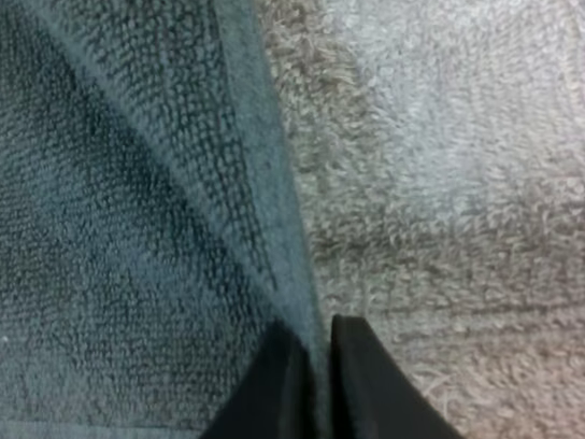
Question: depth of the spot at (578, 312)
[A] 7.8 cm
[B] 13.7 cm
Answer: B

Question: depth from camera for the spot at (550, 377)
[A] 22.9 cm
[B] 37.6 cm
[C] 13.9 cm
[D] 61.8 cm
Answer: C

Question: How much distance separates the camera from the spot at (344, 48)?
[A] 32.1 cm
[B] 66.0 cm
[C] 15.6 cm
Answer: C

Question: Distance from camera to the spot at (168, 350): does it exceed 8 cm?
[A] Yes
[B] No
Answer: A

